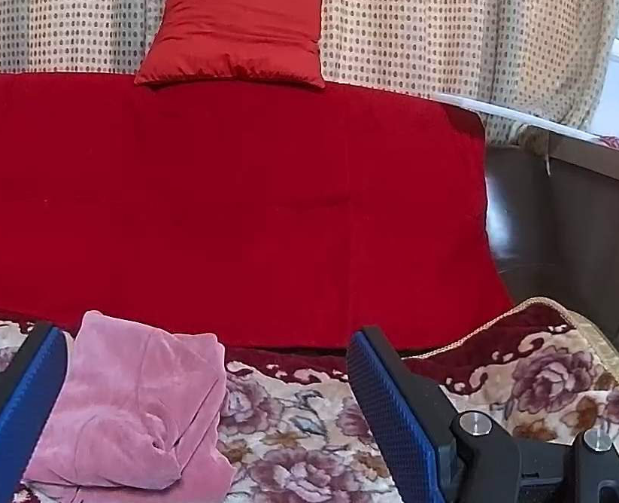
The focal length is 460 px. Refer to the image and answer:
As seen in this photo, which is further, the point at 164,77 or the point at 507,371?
the point at 164,77

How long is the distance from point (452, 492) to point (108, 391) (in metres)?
0.480

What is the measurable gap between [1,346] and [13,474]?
673 millimetres

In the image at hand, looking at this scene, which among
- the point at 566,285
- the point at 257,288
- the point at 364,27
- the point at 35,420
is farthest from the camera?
the point at 364,27

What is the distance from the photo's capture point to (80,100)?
86.4 cm

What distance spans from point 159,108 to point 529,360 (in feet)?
2.776

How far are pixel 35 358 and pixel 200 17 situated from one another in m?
1.064

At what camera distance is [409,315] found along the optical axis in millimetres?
844

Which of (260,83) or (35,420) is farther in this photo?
(260,83)

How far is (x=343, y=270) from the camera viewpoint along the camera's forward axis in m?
0.841

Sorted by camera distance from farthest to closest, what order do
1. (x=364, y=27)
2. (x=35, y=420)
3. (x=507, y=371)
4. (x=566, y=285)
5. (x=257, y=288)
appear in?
(x=364, y=27) → (x=566, y=285) → (x=257, y=288) → (x=507, y=371) → (x=35, y=420)

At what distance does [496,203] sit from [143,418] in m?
0.863

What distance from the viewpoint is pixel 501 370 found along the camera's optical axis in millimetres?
711

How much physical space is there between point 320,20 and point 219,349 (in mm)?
862

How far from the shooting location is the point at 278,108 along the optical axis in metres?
0.901

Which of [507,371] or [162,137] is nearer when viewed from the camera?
[507,371]

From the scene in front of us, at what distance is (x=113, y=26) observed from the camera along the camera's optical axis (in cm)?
100.5

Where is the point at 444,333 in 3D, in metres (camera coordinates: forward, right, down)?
(0.847, 0.260, 0.157)

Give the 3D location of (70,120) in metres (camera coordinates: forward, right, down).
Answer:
(0.852, -0.499, -0.274)

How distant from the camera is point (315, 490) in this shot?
48.0cm

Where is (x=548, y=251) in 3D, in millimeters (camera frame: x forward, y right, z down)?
(990, 571, 15)

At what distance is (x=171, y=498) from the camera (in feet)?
1.323

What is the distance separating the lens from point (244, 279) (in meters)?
0.821
